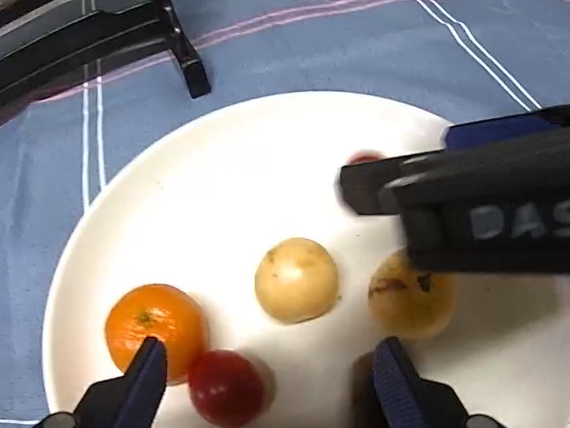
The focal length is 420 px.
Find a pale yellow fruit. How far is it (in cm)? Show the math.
Pixel: (295, 280)
Edges: (254, 288), (340, 271)
Size in pixels = sqrt((340 - 254)**2 + (288 - 271)**2) = 88 px
Real size ~ 3.8 cm
Depth = focal length * real size / size in pixels = 420 * 3.8 / 88 = 18.1 cm
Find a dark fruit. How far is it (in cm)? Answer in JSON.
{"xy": [365, 410], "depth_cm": 17.0}
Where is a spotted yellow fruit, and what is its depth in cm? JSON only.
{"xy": [409, 304], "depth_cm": 16.5}
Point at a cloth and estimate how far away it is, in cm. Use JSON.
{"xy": [338, 27], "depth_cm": 31.7}
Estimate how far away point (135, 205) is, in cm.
22.0
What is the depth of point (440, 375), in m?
0.173
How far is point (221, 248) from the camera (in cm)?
22.0
